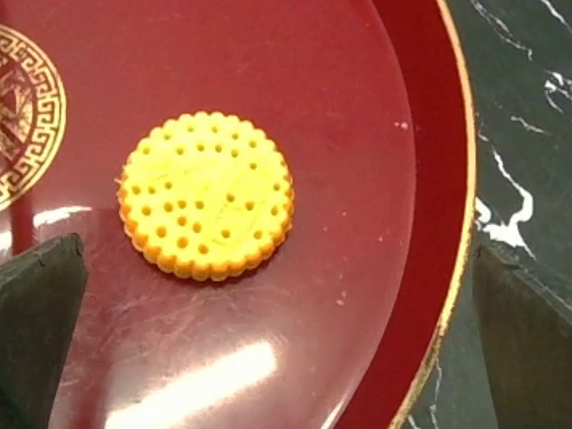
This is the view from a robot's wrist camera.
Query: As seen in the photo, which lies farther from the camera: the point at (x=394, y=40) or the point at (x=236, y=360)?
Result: the point at (x=394, y=40)
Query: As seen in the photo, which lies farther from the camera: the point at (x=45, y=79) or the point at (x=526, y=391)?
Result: the point at (x=45, y=79)
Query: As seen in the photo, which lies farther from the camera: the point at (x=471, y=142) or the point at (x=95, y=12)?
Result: the point at (x=95, y=12)
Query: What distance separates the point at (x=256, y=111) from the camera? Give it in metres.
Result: The point at (x=256, y=111) sits about 0.213 meters away.
